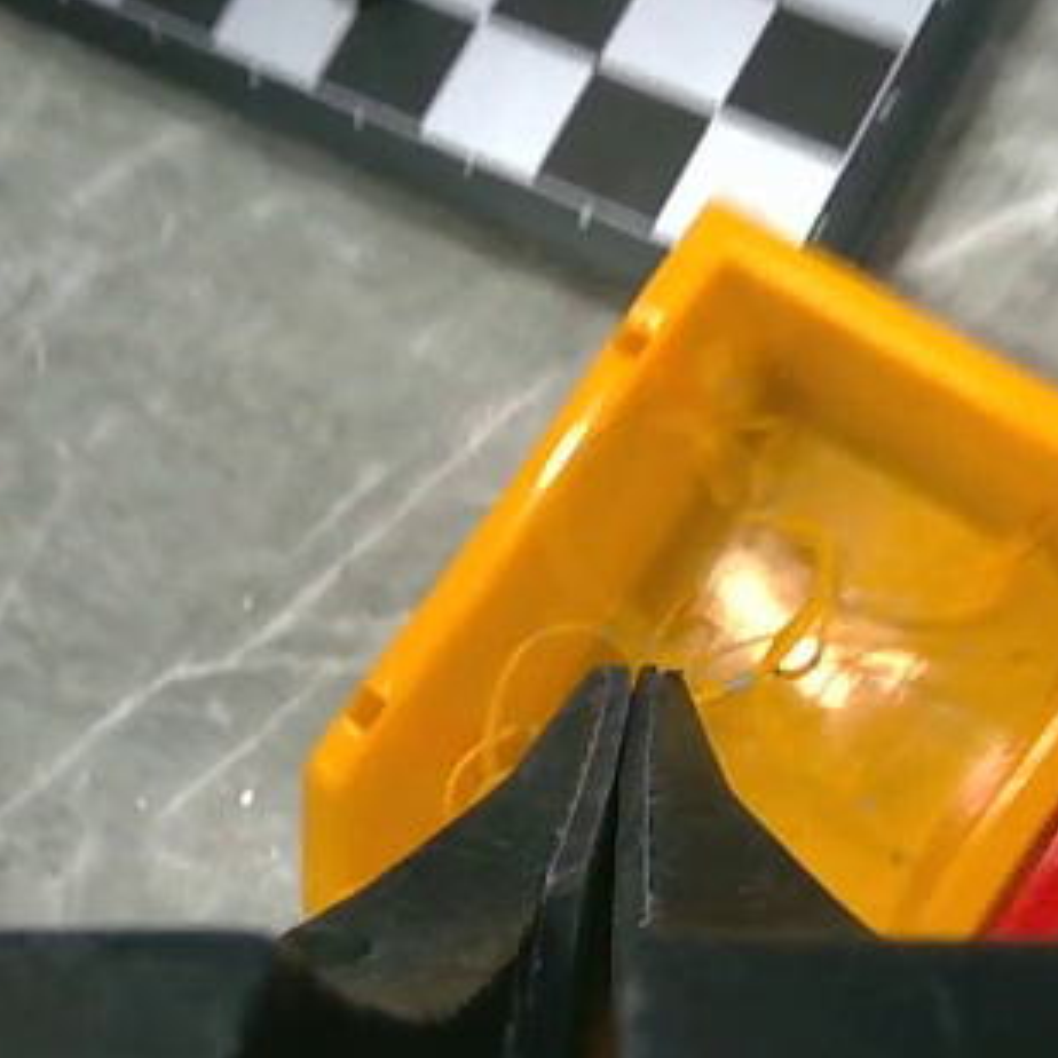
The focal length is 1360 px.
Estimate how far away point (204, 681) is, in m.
0.353
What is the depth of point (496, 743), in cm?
30.7
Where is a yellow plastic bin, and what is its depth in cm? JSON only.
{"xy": [912, 575], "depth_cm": 32.5}
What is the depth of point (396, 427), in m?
0.360
